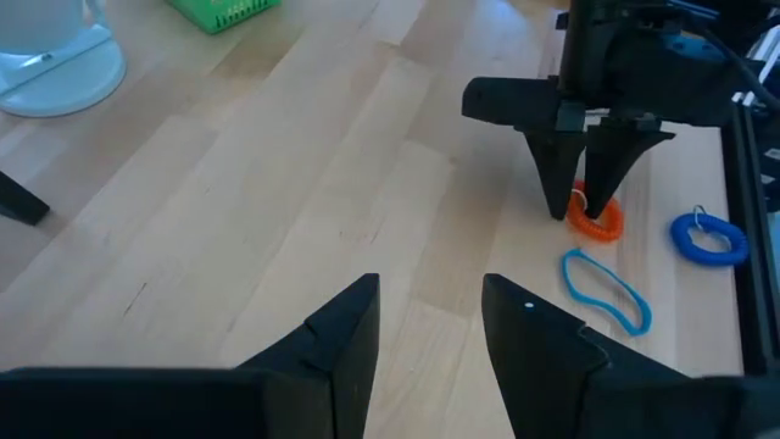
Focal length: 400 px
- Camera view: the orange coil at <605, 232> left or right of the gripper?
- I'd say right.
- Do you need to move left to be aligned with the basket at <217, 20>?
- yes
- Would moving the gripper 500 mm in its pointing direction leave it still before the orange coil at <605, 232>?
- no
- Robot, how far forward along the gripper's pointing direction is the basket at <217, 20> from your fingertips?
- Estimated 0.314 m.
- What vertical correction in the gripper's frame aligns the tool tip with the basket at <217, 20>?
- Go 0.110 m up.
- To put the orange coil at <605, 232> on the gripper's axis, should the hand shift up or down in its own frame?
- Move the gripper down.
